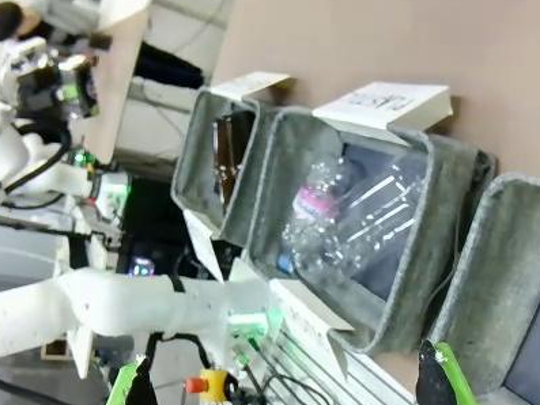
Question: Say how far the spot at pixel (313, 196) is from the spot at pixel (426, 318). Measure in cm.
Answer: 22 centimetres

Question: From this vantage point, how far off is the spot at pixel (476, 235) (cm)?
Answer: 36 centimetres

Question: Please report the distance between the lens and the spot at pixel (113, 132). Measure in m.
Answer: 1.86 metres

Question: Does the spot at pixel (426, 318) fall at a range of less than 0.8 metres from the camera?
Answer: Yes

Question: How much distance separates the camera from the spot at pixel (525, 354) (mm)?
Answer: 395 millimetres

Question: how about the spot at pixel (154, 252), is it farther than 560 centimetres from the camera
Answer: No

